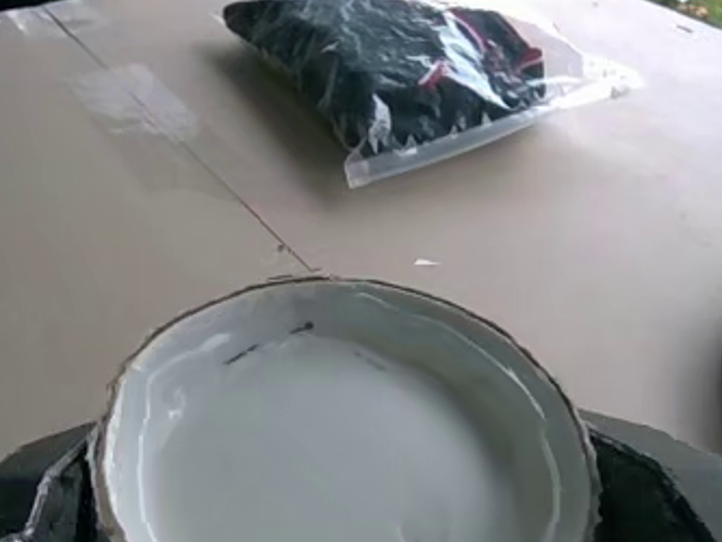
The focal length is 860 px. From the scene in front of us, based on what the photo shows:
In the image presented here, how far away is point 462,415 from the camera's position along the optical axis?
3.69 inches

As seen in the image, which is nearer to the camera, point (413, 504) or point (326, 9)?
point (413, 504)

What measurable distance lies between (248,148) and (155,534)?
40.9 centimetres

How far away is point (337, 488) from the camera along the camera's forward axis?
8.6cm

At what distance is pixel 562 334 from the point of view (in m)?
0.361

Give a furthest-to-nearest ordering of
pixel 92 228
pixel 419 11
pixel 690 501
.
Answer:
pixel 419 11 > pixel 92 228 > pixel 690 501

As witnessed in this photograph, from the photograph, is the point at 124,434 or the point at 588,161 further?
the point at 588,161

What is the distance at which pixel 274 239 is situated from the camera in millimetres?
410

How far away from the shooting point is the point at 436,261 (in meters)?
0.405

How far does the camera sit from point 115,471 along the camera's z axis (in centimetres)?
8.1

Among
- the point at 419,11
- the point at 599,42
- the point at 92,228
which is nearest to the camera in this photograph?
the point at 92,228

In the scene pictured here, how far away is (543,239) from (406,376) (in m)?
0.336

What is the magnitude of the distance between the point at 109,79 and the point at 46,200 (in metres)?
0.142

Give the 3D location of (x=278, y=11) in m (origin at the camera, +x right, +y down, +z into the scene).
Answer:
(-0.049, -0.150, 0.511)

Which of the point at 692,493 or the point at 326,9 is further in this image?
the point at 326,9

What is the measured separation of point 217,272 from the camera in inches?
15.20

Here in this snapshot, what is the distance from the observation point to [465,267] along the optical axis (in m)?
0.401

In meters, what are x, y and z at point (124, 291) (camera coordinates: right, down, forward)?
(-0.104, 0.009, 0.368)

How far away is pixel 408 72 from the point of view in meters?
0.432

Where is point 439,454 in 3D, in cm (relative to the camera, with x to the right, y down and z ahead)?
(0.8, 1.9, 9.0)

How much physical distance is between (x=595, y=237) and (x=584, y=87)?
0.089 meters

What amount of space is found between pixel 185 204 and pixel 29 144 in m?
0.111

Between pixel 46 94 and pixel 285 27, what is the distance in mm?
153
